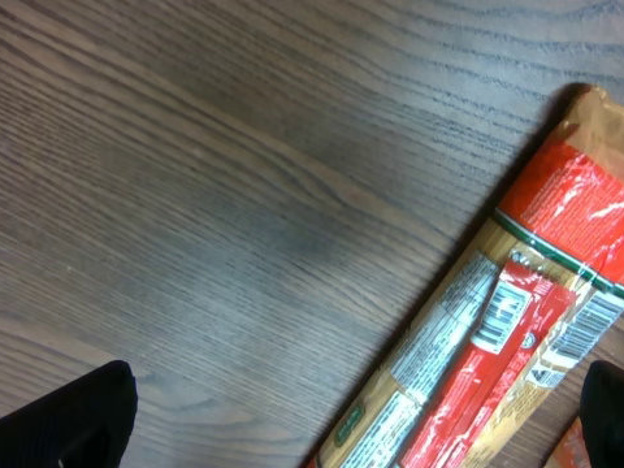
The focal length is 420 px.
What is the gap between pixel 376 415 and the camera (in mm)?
225

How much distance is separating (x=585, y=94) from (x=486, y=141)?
1.80 inches

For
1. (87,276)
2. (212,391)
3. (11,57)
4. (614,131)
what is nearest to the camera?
(614,131)

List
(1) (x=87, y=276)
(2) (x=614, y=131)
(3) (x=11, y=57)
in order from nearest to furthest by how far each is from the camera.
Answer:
1. (2) (x=614, y=131)
2. (3) (x=11, y=57)
3. (1) (x=87, y=276)

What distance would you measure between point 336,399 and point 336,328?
5.1 centimetres

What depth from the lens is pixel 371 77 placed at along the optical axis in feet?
0.637

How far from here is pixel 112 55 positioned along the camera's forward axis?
203mm

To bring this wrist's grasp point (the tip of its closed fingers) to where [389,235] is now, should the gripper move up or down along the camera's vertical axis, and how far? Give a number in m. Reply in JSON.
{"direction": "up", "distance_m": 0.033}

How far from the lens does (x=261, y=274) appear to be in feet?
0.768

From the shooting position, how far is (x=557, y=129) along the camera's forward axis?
177 millimetres

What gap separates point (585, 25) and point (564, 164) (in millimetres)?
66

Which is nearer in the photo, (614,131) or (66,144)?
(614,131)

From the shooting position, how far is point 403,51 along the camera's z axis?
189 mm

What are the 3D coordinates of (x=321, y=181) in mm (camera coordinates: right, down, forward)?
(5, -26, 213)

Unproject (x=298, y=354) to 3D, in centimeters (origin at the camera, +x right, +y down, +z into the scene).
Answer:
(-0.7, 7.1, 24.9)

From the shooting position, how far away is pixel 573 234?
173 mm

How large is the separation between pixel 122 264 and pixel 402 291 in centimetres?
15.3

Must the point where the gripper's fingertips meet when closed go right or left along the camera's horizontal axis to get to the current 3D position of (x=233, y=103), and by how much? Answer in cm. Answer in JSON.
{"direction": "left", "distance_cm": 4.5}

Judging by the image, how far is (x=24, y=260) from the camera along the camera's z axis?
245mm

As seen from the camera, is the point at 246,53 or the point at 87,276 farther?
the point at 87,276

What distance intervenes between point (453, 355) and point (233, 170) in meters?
0.141

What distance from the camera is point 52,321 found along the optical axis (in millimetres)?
258

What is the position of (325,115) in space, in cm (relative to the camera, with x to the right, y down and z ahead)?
(0.7, -5.7, 20.2)

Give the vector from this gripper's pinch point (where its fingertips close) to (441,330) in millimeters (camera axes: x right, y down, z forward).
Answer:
(55, 13, 108)

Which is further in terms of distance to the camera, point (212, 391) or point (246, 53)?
point (212, 391)

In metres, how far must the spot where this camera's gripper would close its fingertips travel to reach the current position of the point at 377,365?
0.161

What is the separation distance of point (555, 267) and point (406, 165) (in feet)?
0.273
